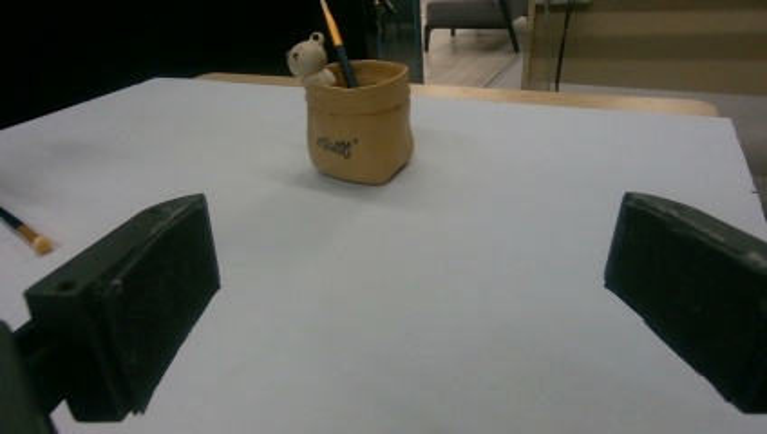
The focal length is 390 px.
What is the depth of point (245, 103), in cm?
51.1
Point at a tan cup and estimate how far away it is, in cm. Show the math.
Location: (359, 125)
Opposite edges: (309, 124), (408, 120)
Size in the image = sqrt((408 - 309)^2 + (124 - 120)^2) = 99 px
Physical size: about 7.5 cm
Depth = focal length * physical size / size in the image = 390 * 7.5 / 99 = 29.5 cm
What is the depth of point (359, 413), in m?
0.16
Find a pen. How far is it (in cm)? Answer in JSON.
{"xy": [344, 62], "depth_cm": 30.6}
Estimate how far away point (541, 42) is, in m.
1.41
